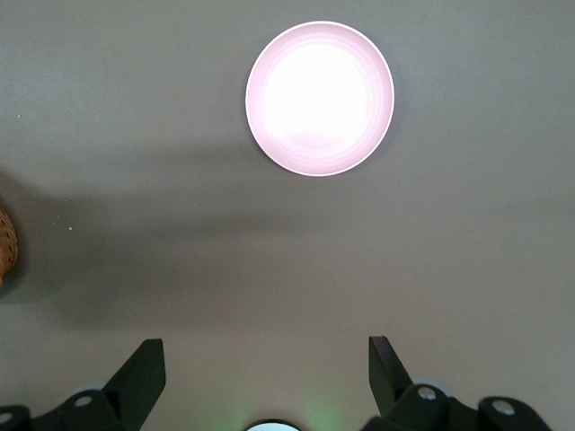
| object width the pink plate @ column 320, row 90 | 7.7 in |
